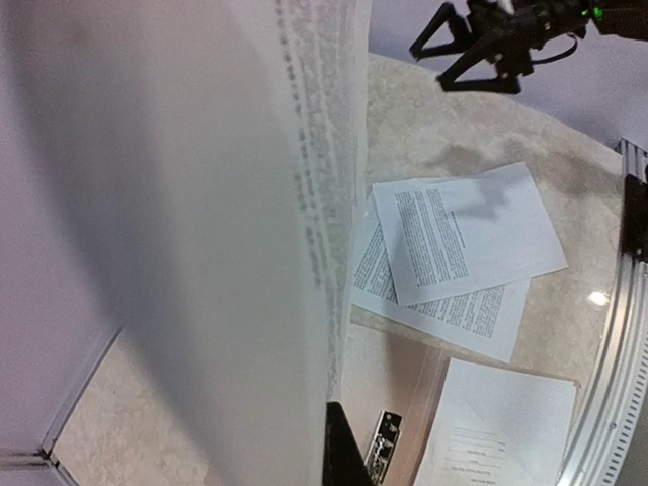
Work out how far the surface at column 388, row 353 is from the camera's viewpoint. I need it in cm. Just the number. 45.3
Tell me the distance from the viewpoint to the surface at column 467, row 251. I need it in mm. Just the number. 504
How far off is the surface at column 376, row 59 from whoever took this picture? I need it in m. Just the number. 0.746
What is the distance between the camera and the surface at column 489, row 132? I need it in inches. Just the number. 23.9
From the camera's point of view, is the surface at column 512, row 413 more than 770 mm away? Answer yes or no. No.
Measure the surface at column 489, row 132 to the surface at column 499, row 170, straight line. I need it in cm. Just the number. 9.8
